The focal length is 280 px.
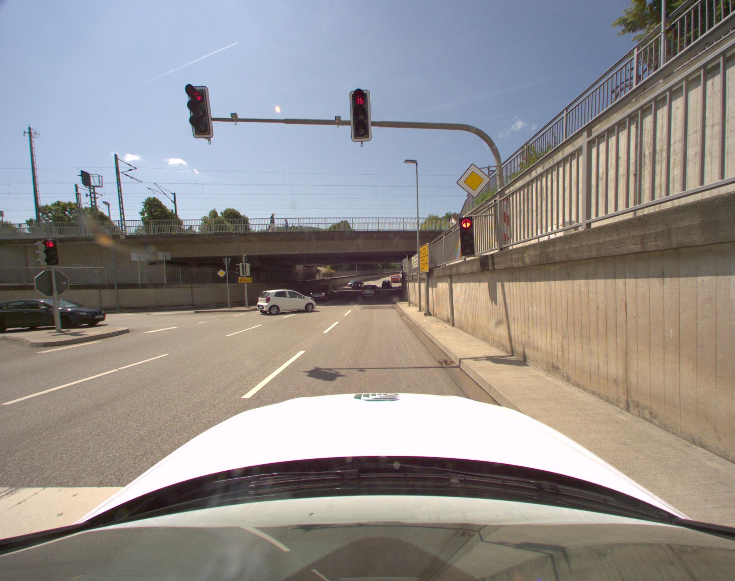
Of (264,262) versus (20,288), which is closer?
(20,288)

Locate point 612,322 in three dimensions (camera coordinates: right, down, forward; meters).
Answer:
(2.68, 0.36, 3.07)

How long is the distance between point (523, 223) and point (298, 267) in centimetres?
4772

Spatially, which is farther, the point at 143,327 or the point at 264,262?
the point at 264,262

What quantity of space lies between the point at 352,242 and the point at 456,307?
65.2 ft

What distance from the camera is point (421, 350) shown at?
22.5 ft

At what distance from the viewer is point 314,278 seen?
45887mm

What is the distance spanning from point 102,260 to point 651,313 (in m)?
34.2

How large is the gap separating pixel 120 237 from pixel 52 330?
48.5ft

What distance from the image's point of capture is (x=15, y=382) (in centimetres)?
482

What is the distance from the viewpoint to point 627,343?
2883 millimetres

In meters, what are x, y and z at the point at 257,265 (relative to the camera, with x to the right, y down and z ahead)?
(-15.01, -3.04, 35.97)

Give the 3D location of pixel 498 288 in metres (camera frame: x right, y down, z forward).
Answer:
(2.70, 0.00, 5.92)

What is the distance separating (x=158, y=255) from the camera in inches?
914

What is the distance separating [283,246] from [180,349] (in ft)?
67.5

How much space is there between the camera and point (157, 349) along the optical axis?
286 inches

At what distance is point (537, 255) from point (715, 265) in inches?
82.7

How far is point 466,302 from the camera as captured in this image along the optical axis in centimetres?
809

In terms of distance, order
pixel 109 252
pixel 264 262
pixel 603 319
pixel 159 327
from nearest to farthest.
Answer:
pixel 603 319 → pixel 159 327 → pixel 109 252 → pixel 264 262

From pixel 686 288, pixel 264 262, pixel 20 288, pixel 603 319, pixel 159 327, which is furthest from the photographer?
pixel 264 262

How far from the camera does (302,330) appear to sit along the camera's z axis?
399 inches

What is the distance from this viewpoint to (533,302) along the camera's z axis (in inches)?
181

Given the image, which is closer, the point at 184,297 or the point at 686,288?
the point at 686,288
